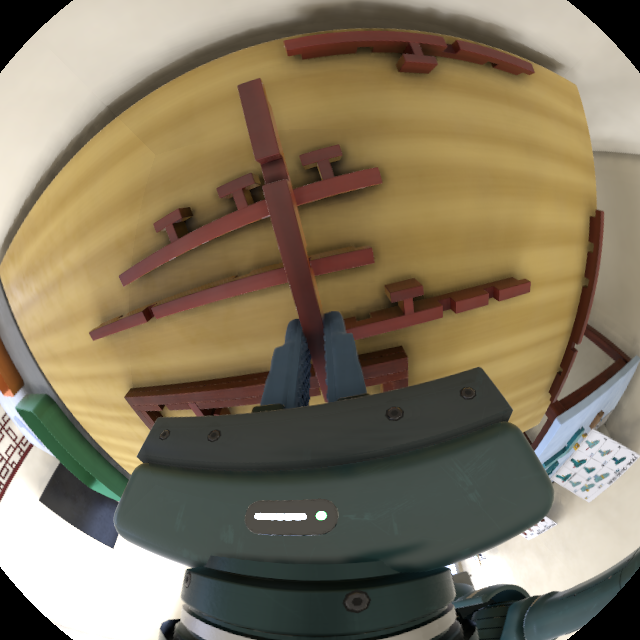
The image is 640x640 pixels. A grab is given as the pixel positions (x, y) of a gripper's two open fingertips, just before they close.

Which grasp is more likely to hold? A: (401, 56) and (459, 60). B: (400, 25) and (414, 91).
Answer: B

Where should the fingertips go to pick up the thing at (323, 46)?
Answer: [[429, 30], [445, 71]]

